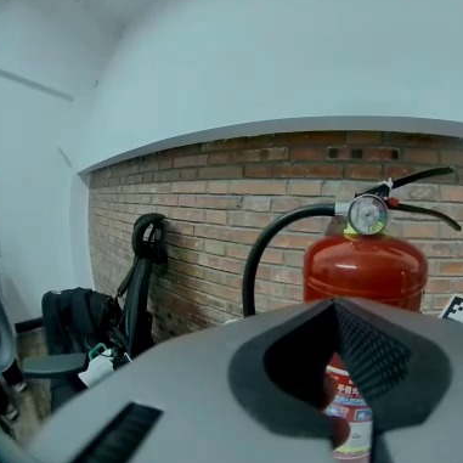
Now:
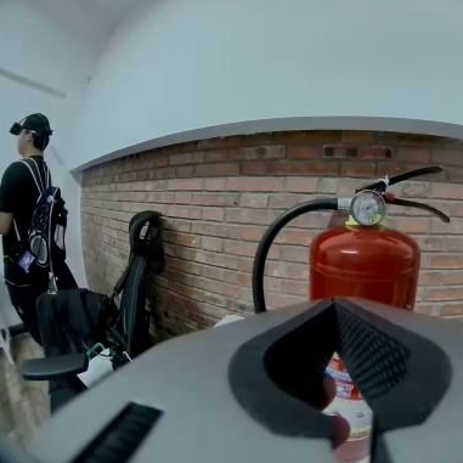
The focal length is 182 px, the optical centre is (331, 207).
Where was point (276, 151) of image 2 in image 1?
[279, 153]
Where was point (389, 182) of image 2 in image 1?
[393, 186]
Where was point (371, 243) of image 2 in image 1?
[371, 256]
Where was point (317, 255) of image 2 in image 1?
[311, 268]
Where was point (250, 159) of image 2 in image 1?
[253, 162]
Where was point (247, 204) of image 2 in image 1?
[249, 208]
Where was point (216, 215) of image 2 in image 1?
[219, 218]
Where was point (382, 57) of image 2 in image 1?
[386, 55]
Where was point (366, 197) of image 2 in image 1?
[366, 203]
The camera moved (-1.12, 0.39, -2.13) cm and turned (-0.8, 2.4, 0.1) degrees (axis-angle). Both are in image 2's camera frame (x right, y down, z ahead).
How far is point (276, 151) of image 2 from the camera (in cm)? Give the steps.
In image 1: (279, 153)
Lens distortion: small
Without the rotation = (279, 153) rotated by (0.8, -2.4, -0.1) degrees = (270, 150)
Shift in x = 270 − 276 = -6 px, too small to triangulate
Depth ≈ 61.8 cm
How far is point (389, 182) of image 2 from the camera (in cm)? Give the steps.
In image 1: (393, 186)
Lens distortion: small
Without the rotation = (393, 186) rotated by (0.8, -2.4, -0.1) degrees = (385, 184)
Shift in x = 385 − 389 = -4 px, too small to triangulate
Depth ≈ 20.5 cm
